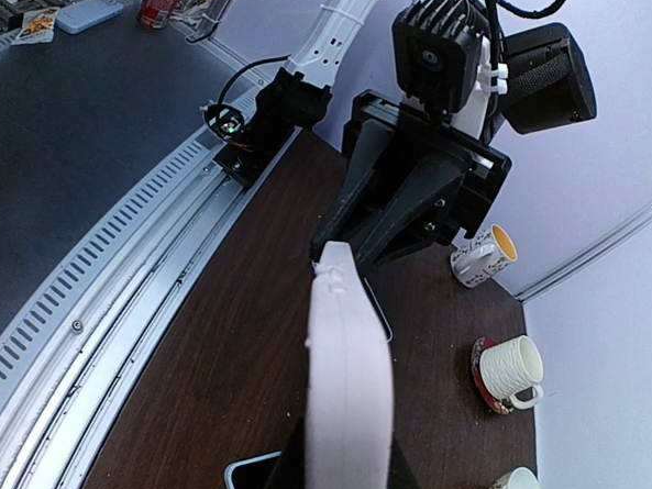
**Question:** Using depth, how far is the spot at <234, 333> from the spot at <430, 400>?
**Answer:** 30.8 centimetres

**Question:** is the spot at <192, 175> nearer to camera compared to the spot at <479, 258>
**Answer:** yes

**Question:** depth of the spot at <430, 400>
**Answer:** 50.6 centimetres

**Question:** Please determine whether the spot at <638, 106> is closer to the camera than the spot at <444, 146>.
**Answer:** no

